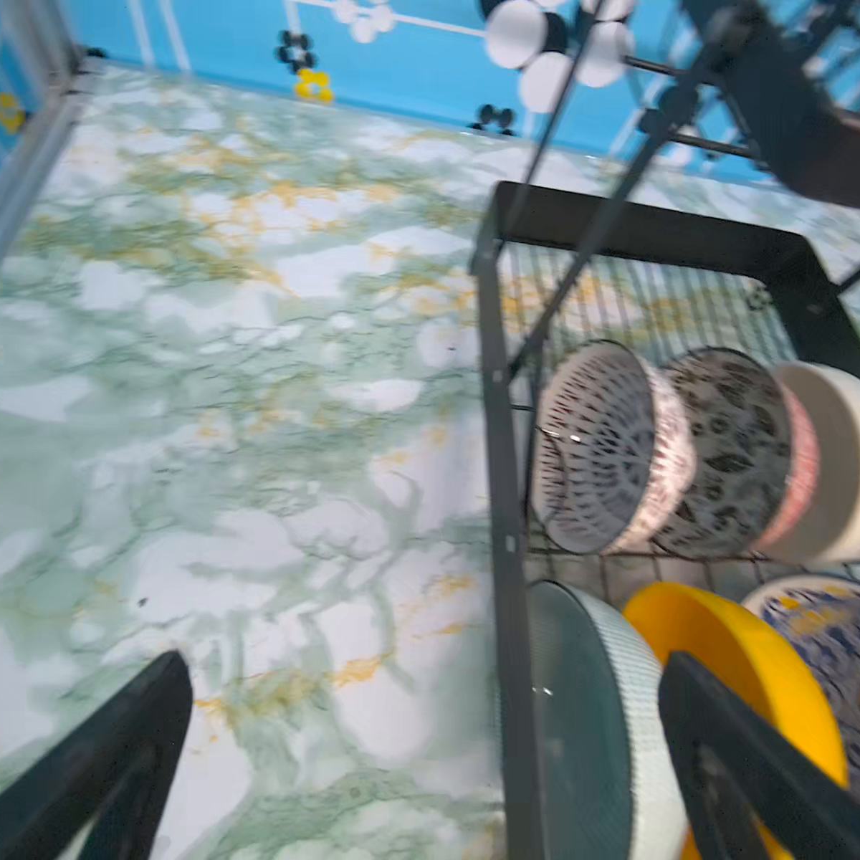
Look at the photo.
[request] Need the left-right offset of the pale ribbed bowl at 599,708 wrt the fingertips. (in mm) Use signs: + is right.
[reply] 76
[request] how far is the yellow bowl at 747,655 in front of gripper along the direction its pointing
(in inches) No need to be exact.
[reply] 3
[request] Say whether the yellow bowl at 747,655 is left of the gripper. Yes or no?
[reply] No.
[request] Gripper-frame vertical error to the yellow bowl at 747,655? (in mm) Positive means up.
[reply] -88
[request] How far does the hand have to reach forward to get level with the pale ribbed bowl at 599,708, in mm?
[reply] 62
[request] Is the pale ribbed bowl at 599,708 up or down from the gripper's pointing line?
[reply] down
